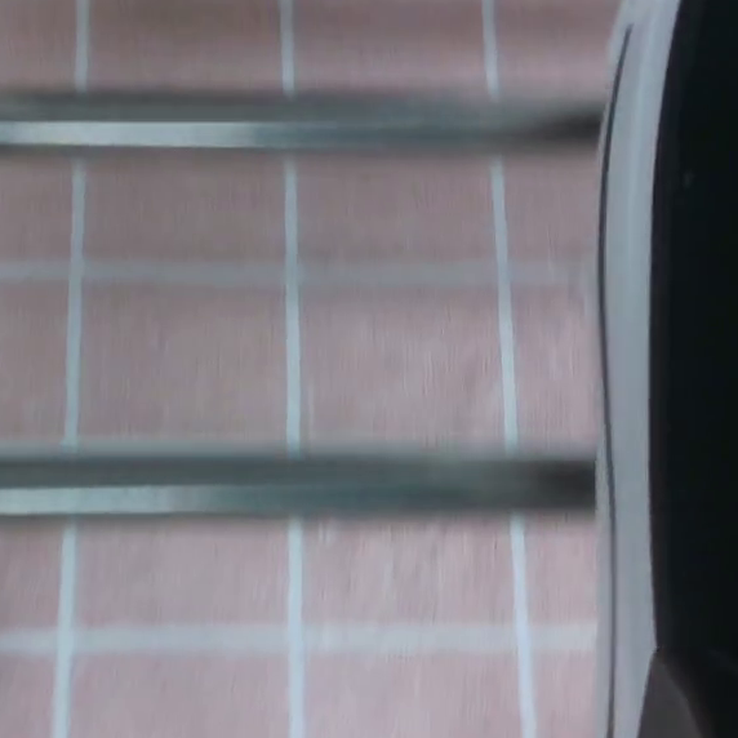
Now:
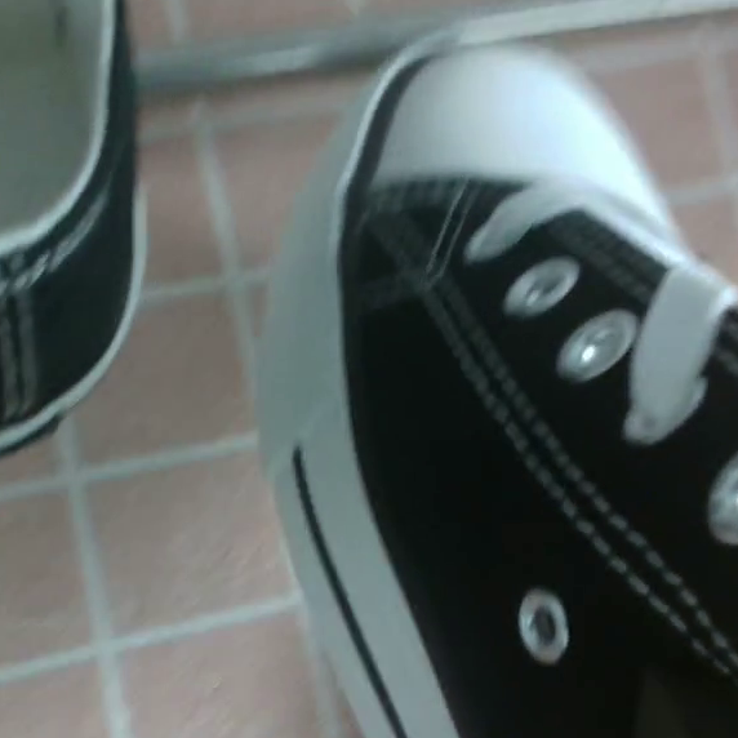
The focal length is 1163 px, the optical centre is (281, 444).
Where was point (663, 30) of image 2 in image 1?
out of view
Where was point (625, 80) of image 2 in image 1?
out of view
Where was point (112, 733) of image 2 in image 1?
out of view
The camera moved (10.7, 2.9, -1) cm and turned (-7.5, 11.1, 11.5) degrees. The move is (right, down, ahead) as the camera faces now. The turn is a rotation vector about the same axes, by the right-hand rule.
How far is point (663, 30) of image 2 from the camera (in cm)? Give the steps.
Match in image 1: out of view, so can't triangulate
Depth ≈ 33.3 cm
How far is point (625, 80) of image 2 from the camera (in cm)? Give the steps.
Match in image 1: out of view, so can't triangulate
Depth ≈ 32.6 cm
